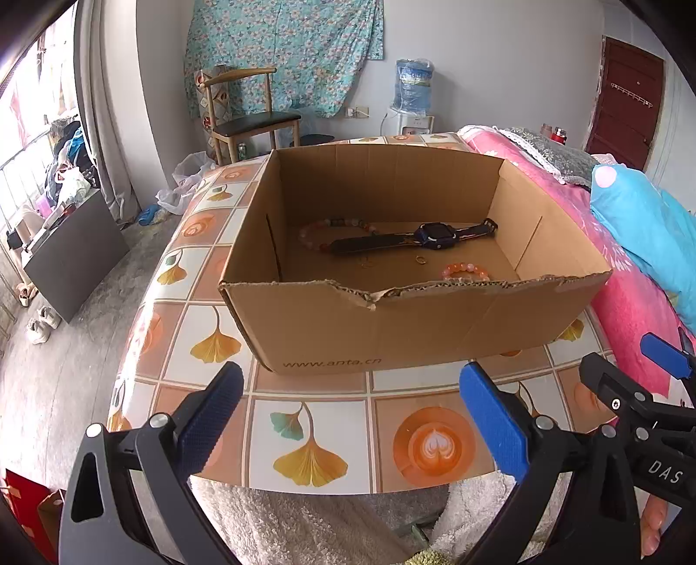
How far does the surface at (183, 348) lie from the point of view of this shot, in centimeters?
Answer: 22.3 cm.
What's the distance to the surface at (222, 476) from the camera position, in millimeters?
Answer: 151 mm.
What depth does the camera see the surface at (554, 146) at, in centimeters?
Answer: 51.4 cm.
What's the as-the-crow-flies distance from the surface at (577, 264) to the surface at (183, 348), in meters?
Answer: 0.392 m.
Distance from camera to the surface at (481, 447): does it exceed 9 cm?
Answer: Yes.
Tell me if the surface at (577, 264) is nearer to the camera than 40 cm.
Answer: Yes.
